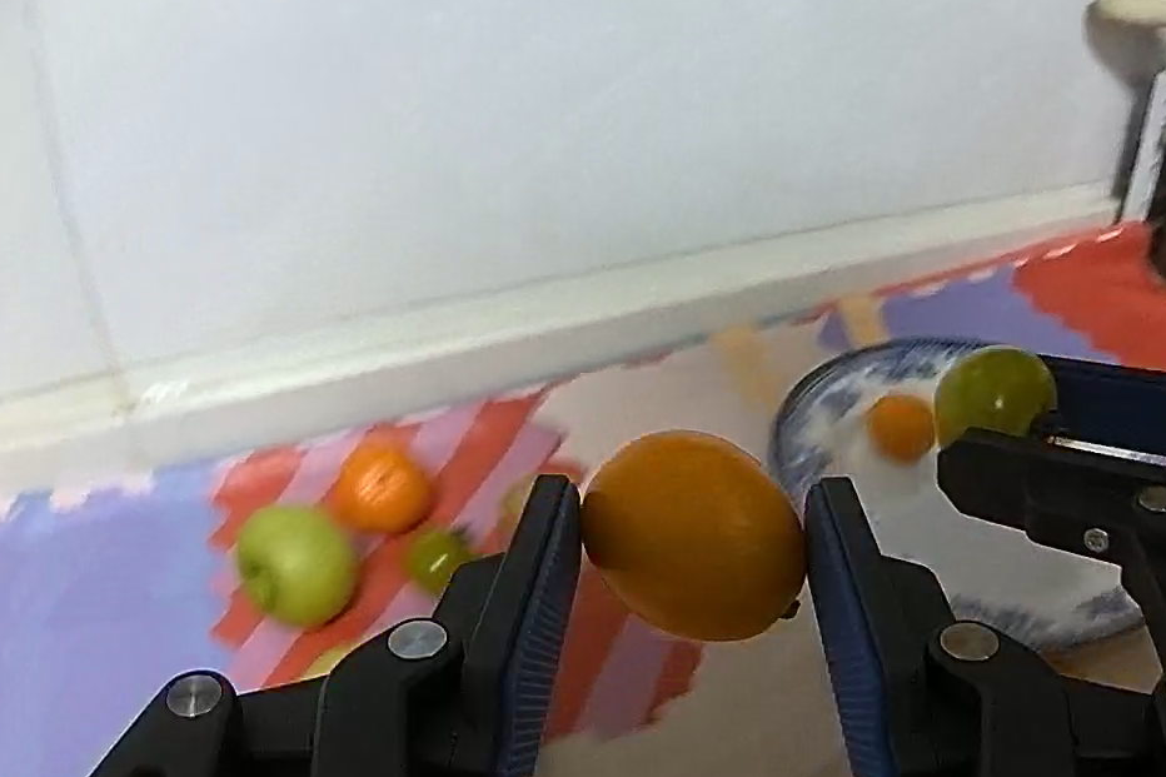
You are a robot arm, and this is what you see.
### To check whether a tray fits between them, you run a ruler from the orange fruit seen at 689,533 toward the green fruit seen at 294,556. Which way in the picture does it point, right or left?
Left

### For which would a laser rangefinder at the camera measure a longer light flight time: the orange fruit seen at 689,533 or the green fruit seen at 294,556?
The green fruit

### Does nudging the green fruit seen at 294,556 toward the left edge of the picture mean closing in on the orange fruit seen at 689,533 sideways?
No

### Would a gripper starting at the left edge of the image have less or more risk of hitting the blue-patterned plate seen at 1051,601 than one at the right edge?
Less

